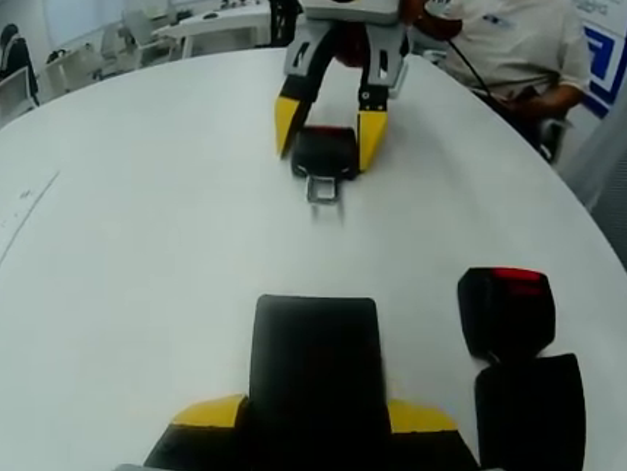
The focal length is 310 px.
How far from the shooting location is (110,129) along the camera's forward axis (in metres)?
0.33

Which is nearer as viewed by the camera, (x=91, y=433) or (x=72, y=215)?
(x=91, y=433)

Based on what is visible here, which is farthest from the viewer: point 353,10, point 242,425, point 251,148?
point 251,148

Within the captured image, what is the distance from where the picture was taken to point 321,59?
23.6 centimetres

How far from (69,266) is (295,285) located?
0.547ft

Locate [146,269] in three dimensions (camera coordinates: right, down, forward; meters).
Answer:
(-0.104, 0.020, 0.171)

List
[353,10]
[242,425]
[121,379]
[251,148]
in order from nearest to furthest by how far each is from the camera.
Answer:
[242,425]
[121,379]
[353,10]
[251,148]

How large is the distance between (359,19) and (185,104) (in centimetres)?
25.7

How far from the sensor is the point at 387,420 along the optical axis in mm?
87

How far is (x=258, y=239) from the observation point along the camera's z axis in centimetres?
19.0

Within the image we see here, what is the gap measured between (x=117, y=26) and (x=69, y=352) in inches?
161.48

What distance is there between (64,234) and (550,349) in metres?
0.36

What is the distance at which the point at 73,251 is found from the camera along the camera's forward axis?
0.18 meters

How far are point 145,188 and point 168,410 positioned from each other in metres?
0.18

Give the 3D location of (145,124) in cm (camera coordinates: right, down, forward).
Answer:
(-20.6, -14.0, 32.3)

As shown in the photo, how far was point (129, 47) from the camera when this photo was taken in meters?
2.54

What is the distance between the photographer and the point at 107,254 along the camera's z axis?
0.588ft

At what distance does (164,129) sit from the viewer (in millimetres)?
308

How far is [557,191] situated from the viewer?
9.75 inches

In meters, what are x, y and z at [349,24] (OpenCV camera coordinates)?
(0.032, -0.190, 0.229)

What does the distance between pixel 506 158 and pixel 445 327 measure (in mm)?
236

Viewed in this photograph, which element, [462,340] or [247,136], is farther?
[247,136]
